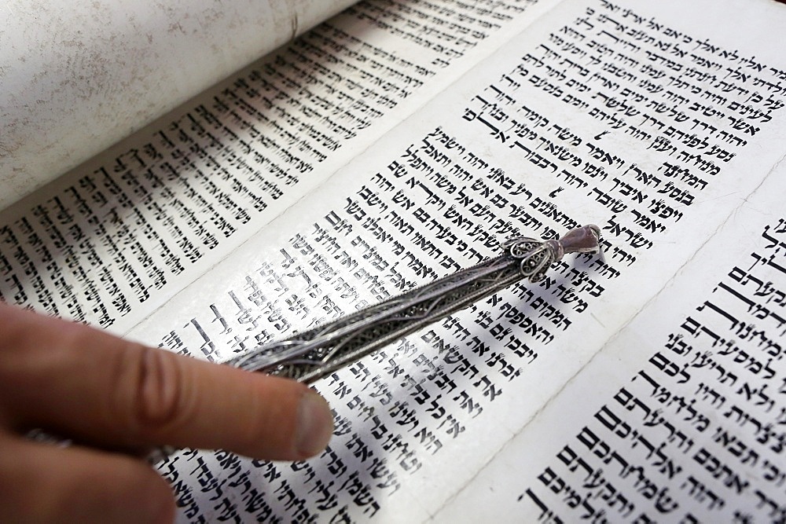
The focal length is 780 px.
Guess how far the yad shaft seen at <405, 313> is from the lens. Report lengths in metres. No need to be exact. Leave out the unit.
0.18

